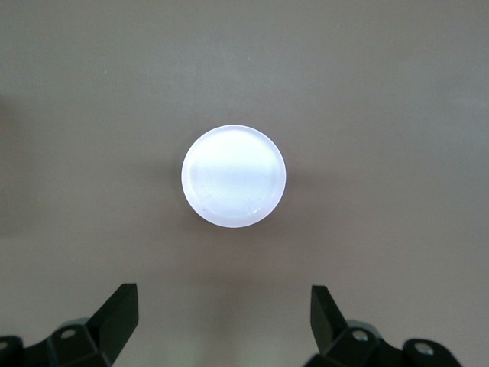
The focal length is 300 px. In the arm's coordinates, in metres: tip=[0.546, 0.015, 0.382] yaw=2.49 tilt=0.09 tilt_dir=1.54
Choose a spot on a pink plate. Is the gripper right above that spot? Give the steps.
Pink plate: pixel (232, 175)
Spot straight below the gripper: (227, 178)
Offset right in the picture ~ 0.009 m
Offset up in the picture ~ 0.006 m
Picture right, in the arm's axes = (cos(yaw), sin(yaw)) = (cos(2.49), sin(2.49)) = (-0.795, 0.606)
Picture up, in the arm's axes = (-sin(yaw), cos(yaw)) = (-0.606, -0.795)
Move = offset right * picture right + offset up * picture up = 0.009 * (-0.795, 0.606) + 0.006 * (-0.606, -0.795) = (-0.011, 0.001) m
Target = tip + move = (0.546, 0.015) + (-0.011, 0.001) = (0.535, 0.016) m
Length of the move = sqrt((-0.011)**2 + 0.001**2) = 0.011 m
Lined up (within 0.02 m)? 0.011 < 0.02, so yes
